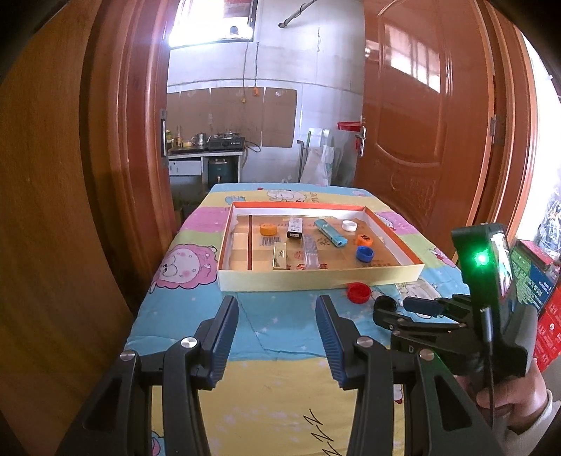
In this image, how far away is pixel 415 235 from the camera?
17.04 inches

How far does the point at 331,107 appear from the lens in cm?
194.4

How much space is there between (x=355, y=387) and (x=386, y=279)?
0.249 meters

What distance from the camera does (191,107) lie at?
1777 millimetres

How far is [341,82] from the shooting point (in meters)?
1.790

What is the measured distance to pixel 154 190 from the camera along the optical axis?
11.12 inches

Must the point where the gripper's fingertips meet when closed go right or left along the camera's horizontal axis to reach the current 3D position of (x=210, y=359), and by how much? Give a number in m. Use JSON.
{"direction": "left", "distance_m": 0.025}

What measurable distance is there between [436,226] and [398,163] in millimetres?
354

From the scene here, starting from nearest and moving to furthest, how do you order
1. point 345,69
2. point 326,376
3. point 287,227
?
point 326,376
point 287,227
point 345,69

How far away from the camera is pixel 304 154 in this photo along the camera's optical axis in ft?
7.022

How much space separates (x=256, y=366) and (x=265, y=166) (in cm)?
220.0

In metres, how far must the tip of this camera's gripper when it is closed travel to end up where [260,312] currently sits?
0.111

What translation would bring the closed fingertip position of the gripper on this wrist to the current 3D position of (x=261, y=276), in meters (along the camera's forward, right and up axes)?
(0.117, -0.019, -0.002)

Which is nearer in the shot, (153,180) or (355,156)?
(153,180)

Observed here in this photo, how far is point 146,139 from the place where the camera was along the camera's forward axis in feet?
0.769

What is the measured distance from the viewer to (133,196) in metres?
0.233

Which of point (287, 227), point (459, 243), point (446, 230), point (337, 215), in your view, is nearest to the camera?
point (459, 243)

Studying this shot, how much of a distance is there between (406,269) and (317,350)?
0.181 meters

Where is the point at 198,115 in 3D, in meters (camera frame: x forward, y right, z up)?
(1.836, -0.829, 1.349)

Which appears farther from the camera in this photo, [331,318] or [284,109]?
[284,109]

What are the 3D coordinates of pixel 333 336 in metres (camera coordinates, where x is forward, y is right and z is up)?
(0.084, 0.023, -0.039)

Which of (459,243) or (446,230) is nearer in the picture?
(459,243)

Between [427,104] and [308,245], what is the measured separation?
0.791 m

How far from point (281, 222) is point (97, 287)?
339mm

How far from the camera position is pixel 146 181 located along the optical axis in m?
0.260

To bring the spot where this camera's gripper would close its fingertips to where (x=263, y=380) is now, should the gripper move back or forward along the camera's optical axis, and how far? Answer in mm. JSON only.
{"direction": "forward", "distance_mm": 30}

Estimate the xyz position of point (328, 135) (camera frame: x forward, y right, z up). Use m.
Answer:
(2.107, 0.547, 1.201)
